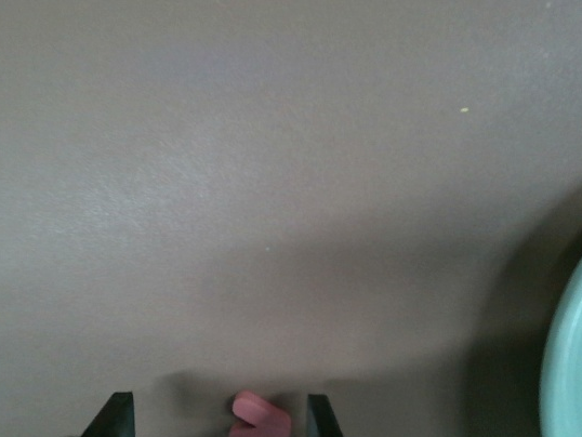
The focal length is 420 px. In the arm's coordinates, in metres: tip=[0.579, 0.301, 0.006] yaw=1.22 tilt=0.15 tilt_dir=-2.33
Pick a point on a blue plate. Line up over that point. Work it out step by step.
Blue plate: at (568, 361)
Spot straight below the gripper: (228, 402)
Error right in the picture ≈ 0.116 m
Error up in the picture ≈ 0.027 m
Picture right, in the arm's axes = (cos(yaw), sin(yaw)) = (cos(1.22), sin(1.22)) = (0.344, 0.939)
Picture up, in the arm's axes = (-sin(yaw), cos(yaw)) = (-0.939, 0.344)
Move = error right × picture right + error up × picture up = 0.116 × (0.344, 0.939) + 0.027 × (-0.939, 0.344) = (0.015, 0.118) m
New position = tip + move = (0.579, 0.301) + (0.015, 0.118) = (0.594, 0.419) m
Length of the move = √(0.015² + 0.118²) = 0.119 m
Lined up to begin with (within 0.02 m)? 0.119 ≥ 0.02, so no
